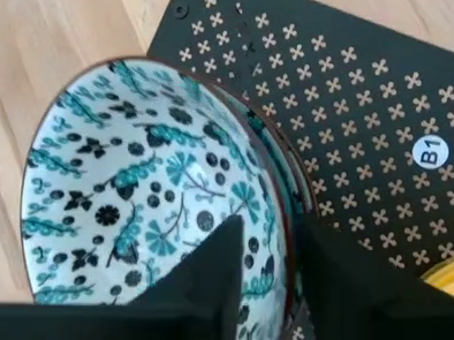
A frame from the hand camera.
1. What left-right shift would put the TCP in line with the top patterned bowl at pixel (149, 180) in cm?
4.8cm to the left
